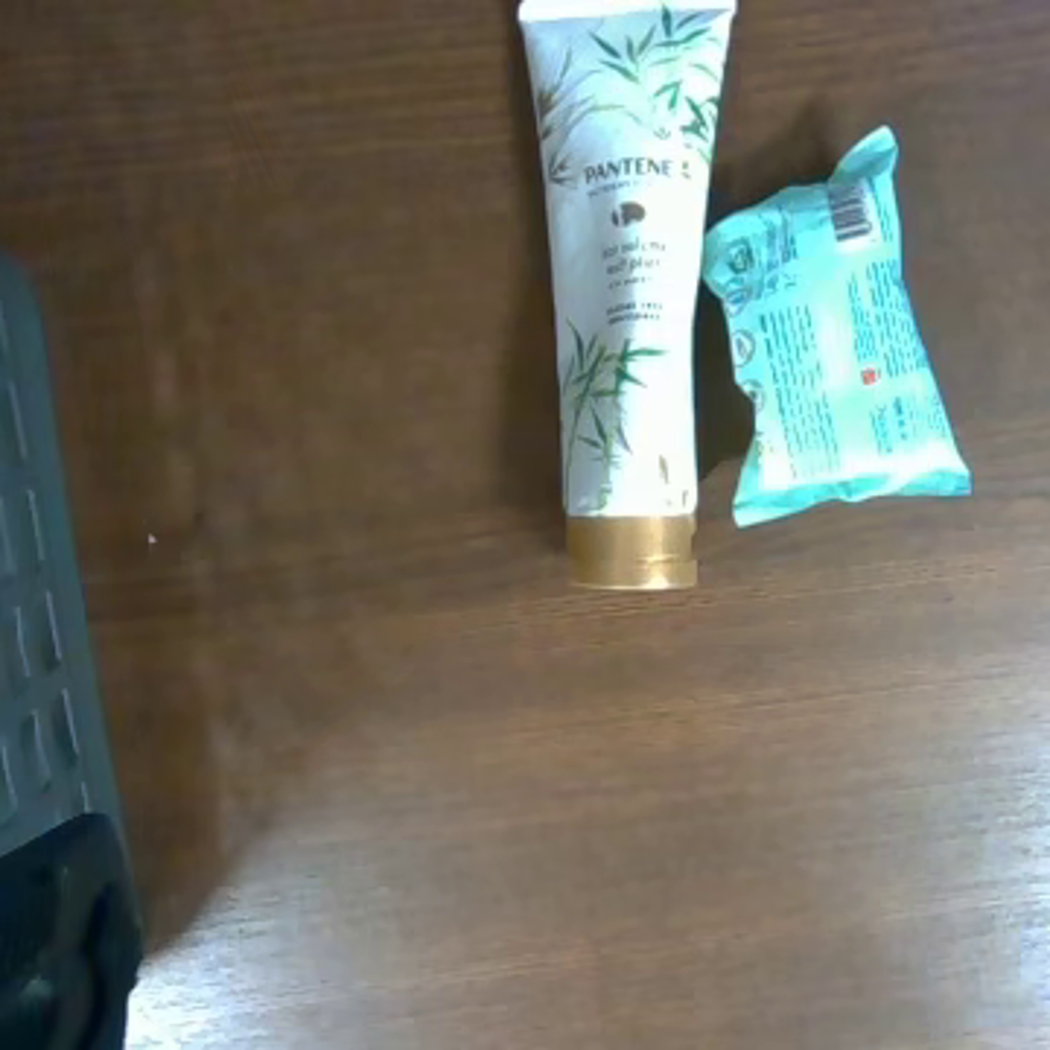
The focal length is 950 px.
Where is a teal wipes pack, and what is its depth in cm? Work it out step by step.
Position in the image: (806, 275)
Edges: (810, 189), (853, 501)
Size in pixels = √((853 - 810)² + (501 - 189)²) = 315 px
Physical size ≈ 11.2 cm
Distance from the camera = focal length · physical size / size in pixels = 950 · 11.2 / 315 = 33.8 cm
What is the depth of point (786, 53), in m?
0.353
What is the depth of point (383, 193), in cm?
36.0
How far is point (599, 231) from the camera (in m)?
0.328
